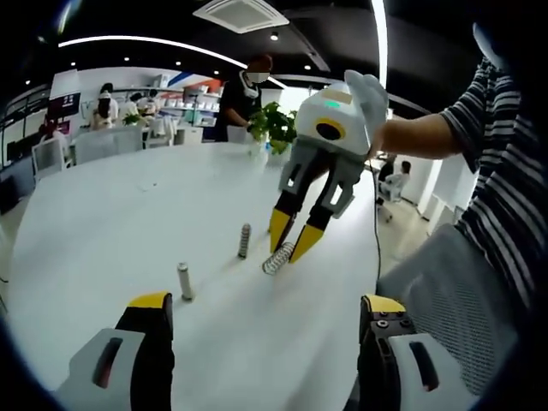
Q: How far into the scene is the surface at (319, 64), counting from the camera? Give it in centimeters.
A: 339.8cm
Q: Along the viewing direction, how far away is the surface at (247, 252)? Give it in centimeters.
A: 29.1cm
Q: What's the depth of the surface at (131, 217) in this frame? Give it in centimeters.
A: 29.3cm
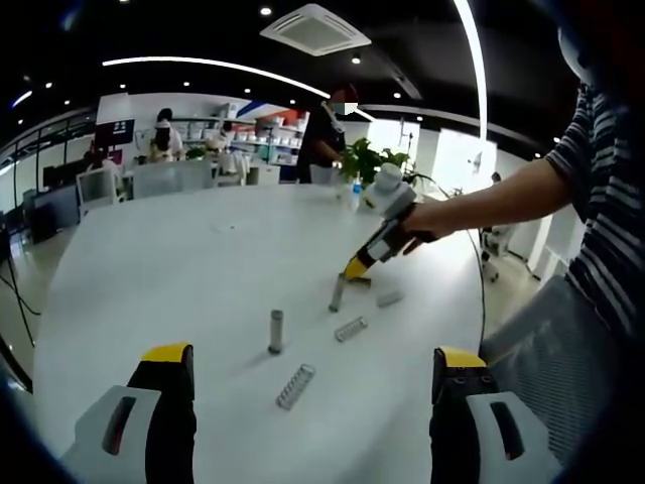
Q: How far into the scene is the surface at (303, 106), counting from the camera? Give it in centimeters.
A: 472.1cm
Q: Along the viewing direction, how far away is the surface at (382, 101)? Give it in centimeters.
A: 423.1cm
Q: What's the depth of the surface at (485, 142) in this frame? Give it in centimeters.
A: 327.9cm
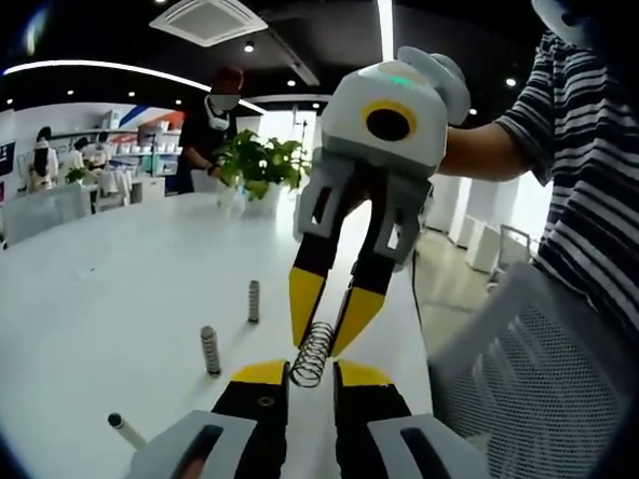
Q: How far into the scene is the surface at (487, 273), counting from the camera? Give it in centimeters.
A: 318.2cm
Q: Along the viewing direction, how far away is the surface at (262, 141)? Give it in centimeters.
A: 80.0cm
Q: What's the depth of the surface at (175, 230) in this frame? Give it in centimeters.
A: 56.1cm
